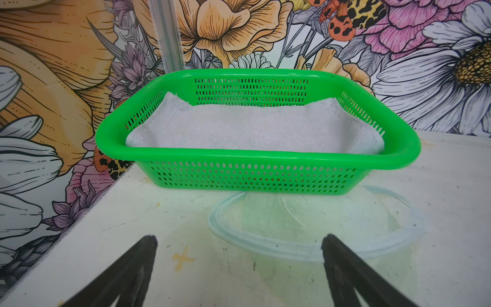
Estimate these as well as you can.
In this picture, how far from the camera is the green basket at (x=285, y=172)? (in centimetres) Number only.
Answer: 20.3
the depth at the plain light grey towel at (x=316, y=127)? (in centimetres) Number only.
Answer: 29.1
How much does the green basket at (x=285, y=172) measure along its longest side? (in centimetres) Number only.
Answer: 36.3
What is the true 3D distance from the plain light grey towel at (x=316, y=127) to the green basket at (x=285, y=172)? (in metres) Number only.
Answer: 0.130
